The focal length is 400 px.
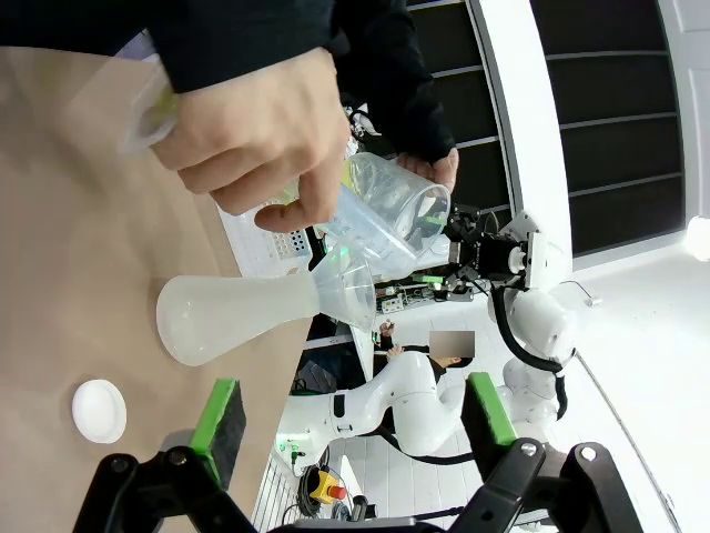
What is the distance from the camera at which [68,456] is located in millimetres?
223

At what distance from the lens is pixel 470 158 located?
4.194 meters

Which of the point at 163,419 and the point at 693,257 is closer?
the point at 163,419

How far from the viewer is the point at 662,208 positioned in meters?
4.288

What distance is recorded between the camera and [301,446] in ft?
2.943

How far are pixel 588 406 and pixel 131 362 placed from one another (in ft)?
11.522

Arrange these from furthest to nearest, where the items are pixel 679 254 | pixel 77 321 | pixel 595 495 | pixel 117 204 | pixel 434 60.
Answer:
pixel 679 254 → pixel 434 60 → pixel 117 204 → pixel 77 321 → pixel 595 495

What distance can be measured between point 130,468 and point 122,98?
446 millimetres

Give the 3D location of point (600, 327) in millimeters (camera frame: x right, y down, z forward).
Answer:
(2615, 560, 3658)

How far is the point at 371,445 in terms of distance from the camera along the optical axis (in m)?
3.295

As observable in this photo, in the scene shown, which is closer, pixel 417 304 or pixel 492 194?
pixel 492 194

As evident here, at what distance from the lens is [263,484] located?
0.780 metres

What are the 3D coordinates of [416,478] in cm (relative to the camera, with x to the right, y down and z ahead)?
(50.2, 161.0, 286.7)

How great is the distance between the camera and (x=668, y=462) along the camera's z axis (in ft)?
6.667

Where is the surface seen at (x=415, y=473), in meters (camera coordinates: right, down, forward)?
(0.497, 1.588, 2.905)

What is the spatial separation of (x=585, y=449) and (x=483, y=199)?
4.638 meters

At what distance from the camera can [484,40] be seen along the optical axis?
3.503m

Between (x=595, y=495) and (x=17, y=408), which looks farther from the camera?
(x=17, y=408)

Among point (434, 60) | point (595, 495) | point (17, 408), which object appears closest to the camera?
point (595, 495)

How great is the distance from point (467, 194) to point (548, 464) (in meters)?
4.580

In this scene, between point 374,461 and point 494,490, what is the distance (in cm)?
341.6

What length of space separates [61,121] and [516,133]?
433.4 centimetres

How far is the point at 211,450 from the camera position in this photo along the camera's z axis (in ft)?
0.320
